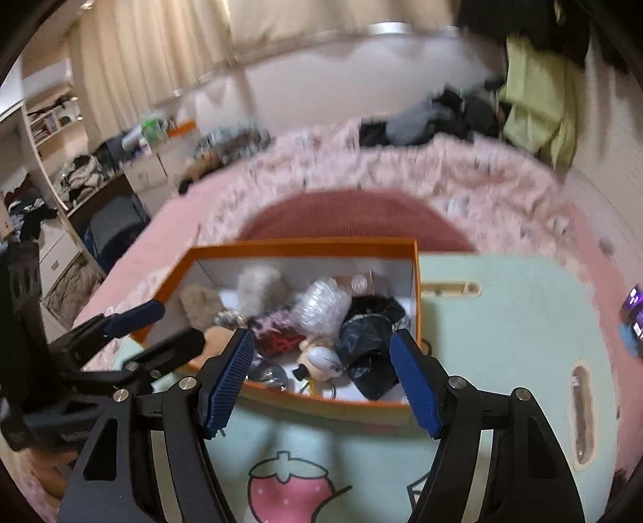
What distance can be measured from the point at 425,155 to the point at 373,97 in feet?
2.340

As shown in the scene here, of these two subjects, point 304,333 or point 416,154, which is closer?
point 304,333

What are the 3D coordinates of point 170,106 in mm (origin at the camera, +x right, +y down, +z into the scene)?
(-948, -1058, 1086)

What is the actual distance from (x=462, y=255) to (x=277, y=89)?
4.122 feet

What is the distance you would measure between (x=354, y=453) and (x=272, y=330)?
0.119 metres

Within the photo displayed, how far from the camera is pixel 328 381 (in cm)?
18.7

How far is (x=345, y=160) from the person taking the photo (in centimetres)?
62.6

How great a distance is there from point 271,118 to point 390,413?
1395 millimetres

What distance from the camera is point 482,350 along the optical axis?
17.3cm

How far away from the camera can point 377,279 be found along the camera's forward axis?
217 millimetres

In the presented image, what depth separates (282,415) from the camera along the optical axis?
0.597ft

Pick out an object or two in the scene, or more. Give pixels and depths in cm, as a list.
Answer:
- mint lap table (522, 322): 17.5 cm

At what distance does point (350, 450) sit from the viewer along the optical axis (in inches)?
5.95

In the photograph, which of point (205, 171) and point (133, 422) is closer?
point (133, 422)

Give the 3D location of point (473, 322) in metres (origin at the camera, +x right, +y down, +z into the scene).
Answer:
(0.139, 0.043, 0.194)

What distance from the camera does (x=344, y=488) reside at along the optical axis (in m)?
0.129

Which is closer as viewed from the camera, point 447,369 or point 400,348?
point 400,348

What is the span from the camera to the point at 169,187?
3.801 feet
